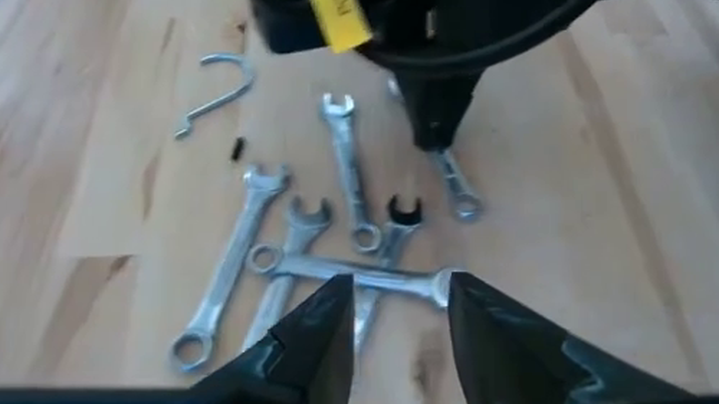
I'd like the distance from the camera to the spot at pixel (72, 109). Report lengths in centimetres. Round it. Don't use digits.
Twenty-nine centimetres
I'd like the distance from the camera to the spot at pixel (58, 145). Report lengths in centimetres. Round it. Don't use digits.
Twenty-seven centimetres
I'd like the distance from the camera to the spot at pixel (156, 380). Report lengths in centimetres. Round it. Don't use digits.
Twenty centimetres
